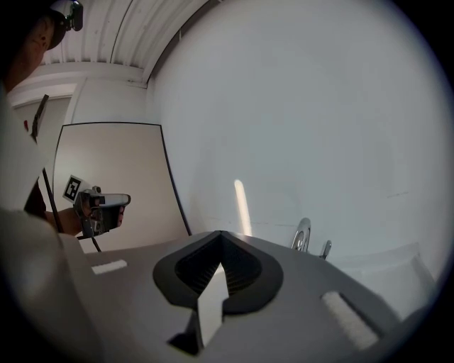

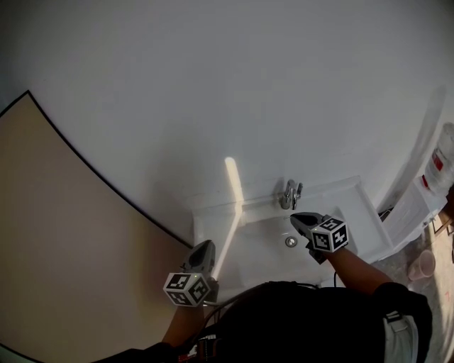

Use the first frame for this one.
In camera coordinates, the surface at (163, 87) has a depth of 0.87m.
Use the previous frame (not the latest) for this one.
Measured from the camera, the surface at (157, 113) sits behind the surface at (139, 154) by 0.26m.
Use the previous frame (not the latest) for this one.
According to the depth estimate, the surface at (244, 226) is 0.48m from the camera.
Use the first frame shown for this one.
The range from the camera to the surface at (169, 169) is 0.86m.
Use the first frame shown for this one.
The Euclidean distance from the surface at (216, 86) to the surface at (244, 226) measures 0.71m.
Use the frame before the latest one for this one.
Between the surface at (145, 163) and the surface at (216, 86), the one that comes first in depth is the surface at (216, 86).
